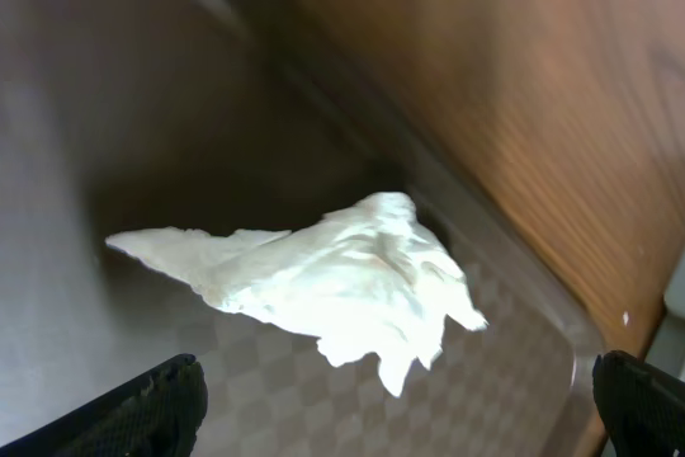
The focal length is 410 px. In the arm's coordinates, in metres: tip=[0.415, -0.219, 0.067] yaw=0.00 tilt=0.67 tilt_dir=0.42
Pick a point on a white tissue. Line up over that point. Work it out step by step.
White tissue: at (355, 281)
Going straight down, the gripper lands at: (309, 310)
Error right in the image ≈ 0.016 m
Error up in the image ≈ 0.007 m
Image right, in the arm's axes = (cos(yaw), sin(yaw)) = (cos(0.00), sin(0.00)) = (1.000, 0.000)
Image up, in the arm's axes = (-sin(yaw), cos(yaw)) = (0.000, 1.000)
Move = error right × image right + error up × image up = 0.016 × (1.000, 0.000) + 0.007 × (0.000, 1.000) = (0.016, 0.007) m
Goal = tip + move = (0.415, -0.219) + (0.016, 0.007) = (0.431, -0.212) m
Distance to move = √(0.016² + 0.007²) = 0.017 m
Already lined up (within 0.02 m)? 0.017 < 0.02, so yes
